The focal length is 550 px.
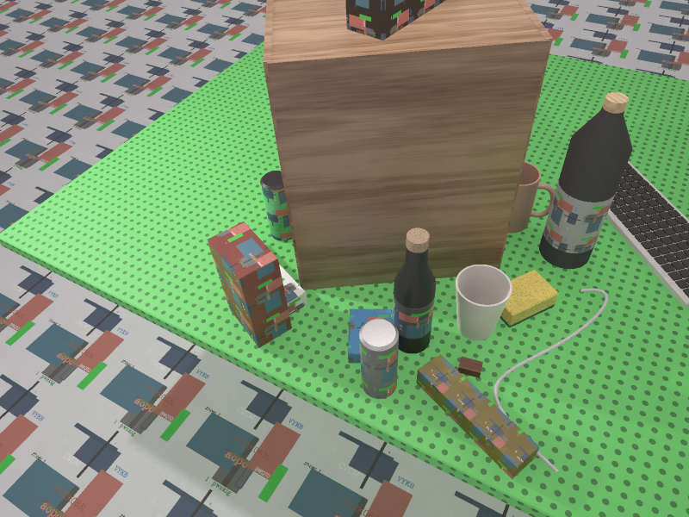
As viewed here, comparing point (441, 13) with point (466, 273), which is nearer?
point (441, 13)

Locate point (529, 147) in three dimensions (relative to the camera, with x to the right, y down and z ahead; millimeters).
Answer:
(408, -245, 1219)

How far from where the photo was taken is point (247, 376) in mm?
1822

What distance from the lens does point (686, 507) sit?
69.3cm

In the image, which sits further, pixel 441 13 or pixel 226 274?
pixel 226 274

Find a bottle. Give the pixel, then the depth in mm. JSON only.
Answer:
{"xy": [587, 185], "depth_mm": 841}

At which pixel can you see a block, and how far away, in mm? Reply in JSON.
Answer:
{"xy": [470, 367], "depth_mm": 831}

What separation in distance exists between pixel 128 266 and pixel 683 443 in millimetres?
939

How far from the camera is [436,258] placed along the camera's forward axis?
3.065ft

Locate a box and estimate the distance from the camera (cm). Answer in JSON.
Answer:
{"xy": [477, 415], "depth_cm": 75.1}

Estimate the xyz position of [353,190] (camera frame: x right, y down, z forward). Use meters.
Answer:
(0.013, -0.100, 0.815)

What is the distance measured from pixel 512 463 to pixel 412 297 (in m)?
0.248

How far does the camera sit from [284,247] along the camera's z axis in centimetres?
104.5

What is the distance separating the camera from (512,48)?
67.1 cm

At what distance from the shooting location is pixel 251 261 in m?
0.789

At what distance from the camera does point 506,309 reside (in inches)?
34.55

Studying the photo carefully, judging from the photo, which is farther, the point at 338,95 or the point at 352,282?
the point at 352,282

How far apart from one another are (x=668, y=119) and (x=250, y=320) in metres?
1.068

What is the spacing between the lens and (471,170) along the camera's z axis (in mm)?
802

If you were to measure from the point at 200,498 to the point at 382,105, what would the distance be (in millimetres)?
1297

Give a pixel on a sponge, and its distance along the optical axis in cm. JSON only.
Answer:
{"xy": [528, 298], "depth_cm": 88.8}
